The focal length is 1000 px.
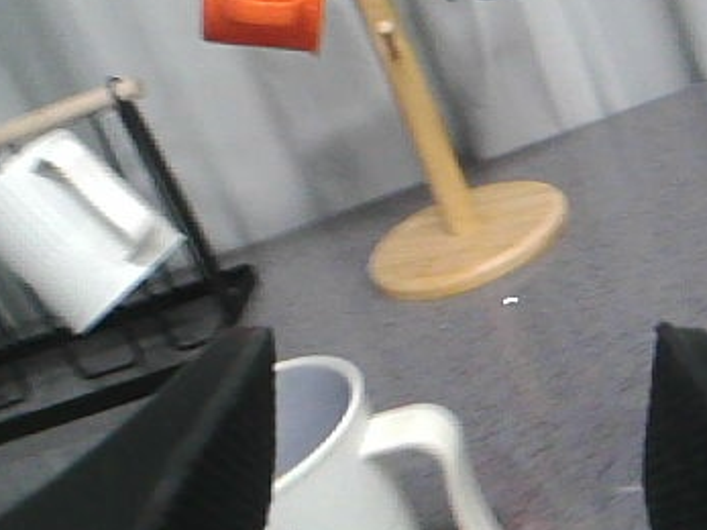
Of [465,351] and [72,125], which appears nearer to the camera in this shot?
[465,351]

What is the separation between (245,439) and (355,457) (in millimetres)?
220

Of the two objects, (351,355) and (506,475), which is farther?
(351,355)

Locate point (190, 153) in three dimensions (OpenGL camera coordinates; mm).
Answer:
(-131, 90, -823)

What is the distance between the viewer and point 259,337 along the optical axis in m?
0.111

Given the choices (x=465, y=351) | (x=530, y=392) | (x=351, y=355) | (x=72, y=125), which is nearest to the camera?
(x=530, y=392)

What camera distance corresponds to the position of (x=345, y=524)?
318mm

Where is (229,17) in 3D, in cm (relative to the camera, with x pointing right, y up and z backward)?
(-7.2, 14.2, -57.6)

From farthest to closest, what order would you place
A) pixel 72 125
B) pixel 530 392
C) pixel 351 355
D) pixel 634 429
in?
pixel 72 125
pixel 351 355
pixel 530 392
pixel 634 429

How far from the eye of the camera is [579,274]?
55.3 centimetres

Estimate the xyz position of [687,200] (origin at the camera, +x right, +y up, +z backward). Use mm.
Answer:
(197, 37, -576)

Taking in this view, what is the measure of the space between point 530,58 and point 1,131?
0.374m

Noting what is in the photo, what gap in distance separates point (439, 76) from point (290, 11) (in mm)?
222

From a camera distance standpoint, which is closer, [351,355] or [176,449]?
[176,449]

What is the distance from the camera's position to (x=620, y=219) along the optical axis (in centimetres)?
59.3

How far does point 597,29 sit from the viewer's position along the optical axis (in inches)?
29.21

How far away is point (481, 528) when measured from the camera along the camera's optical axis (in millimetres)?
337

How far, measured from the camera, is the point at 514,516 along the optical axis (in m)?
0.402

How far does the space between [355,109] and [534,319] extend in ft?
1.032

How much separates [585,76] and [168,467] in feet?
2.341

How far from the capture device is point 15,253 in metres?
0.595

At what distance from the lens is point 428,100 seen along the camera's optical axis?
2.048 feet

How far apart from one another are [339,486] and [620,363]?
0.194 metres
